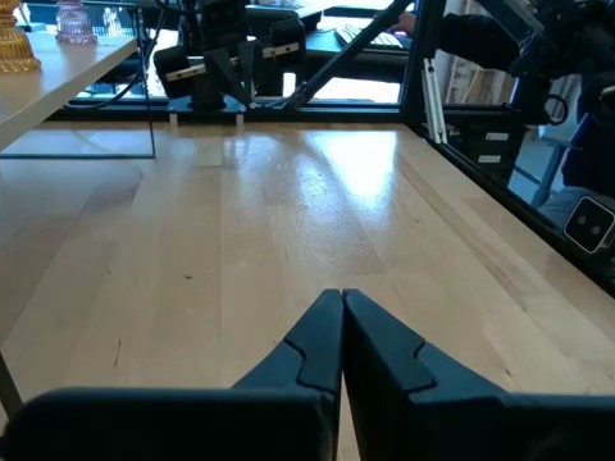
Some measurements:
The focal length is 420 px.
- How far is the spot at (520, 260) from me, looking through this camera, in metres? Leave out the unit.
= 0.396
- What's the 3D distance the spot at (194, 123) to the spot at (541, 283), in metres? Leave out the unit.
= 0.552
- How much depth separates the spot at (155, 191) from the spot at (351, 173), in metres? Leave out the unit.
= 0.083
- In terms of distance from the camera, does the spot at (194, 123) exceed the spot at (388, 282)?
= yes
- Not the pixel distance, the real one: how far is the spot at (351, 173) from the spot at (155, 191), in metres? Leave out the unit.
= 0.247
